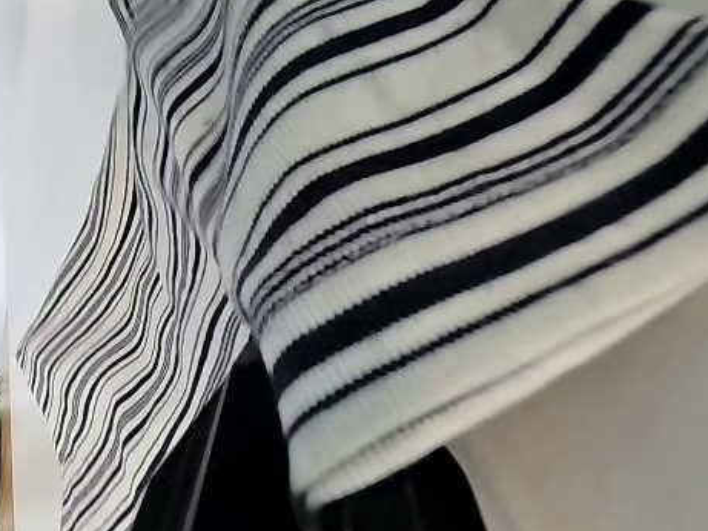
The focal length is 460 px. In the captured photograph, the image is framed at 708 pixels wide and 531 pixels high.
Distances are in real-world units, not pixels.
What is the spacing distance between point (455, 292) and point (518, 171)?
0.065 feet

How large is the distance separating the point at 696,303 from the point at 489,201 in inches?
1.20

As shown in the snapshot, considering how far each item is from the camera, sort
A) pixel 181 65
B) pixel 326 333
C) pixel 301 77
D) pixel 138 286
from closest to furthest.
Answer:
pixel 326 333 < pixel 301 77 < pixel 181 65 < pixel 138 286

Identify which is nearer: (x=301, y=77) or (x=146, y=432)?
(x=301, y=77)

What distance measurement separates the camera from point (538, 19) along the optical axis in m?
0.074

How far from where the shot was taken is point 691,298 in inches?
2.58

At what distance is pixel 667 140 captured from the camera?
6.9 cm

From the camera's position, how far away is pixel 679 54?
7.1cm

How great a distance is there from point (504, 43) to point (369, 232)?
0.116ft

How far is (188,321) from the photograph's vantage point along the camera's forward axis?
143 mm

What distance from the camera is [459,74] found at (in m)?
0.075

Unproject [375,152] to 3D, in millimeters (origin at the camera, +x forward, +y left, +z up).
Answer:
(72, -3, 17)

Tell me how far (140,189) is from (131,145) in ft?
0.063

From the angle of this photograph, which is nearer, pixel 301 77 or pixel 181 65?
pixel 301 77

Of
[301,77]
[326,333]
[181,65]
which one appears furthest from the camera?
[181,65]

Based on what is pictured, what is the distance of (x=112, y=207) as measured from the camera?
202mm

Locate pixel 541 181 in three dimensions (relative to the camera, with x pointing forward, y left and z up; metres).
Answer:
(0.067, -0.025, 0.011)

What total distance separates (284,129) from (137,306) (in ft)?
0.426

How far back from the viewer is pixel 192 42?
0.137 m

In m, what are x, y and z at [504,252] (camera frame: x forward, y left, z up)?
(0.064, -0.020, 0.002)

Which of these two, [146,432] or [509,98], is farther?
[146,432]

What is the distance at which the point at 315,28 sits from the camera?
0.275 ft
